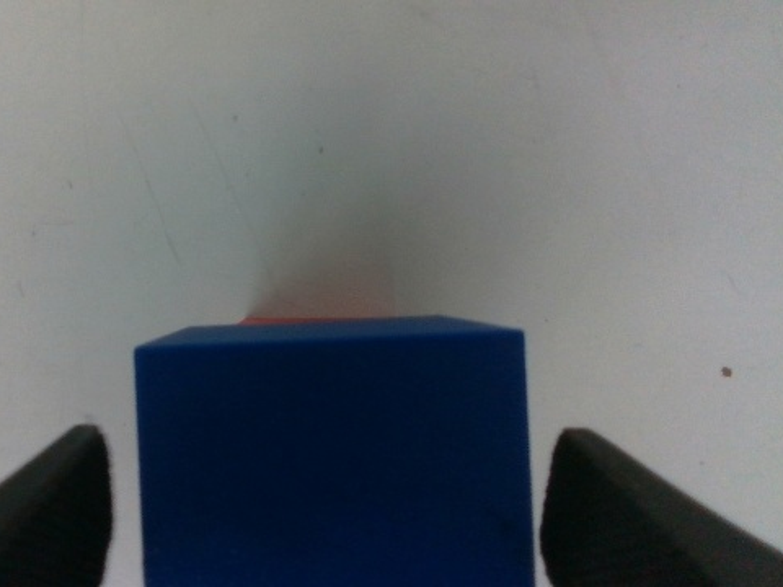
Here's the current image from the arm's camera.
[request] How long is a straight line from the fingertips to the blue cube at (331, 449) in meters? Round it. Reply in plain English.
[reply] Something like 0.01 m.
